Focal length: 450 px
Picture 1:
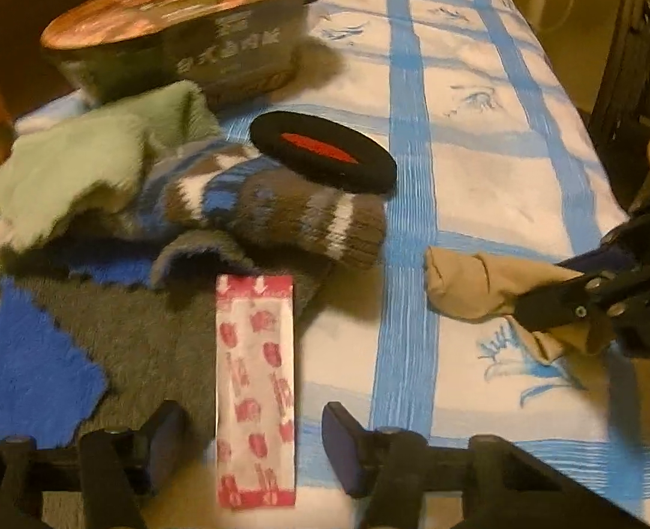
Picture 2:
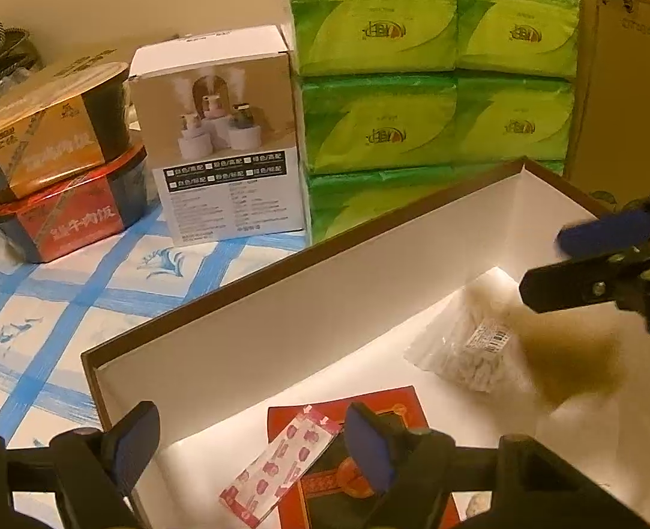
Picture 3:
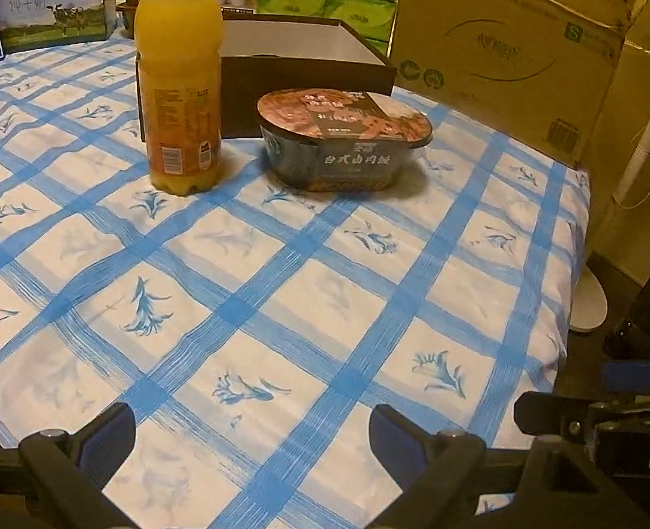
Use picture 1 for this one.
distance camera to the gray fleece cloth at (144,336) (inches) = 7
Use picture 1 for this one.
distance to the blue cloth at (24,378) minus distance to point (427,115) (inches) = -6
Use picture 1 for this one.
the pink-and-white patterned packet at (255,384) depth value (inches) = 6
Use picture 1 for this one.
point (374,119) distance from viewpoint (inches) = 12
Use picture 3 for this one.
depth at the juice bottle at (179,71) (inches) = 15
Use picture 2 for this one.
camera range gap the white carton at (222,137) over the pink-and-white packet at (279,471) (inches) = 4
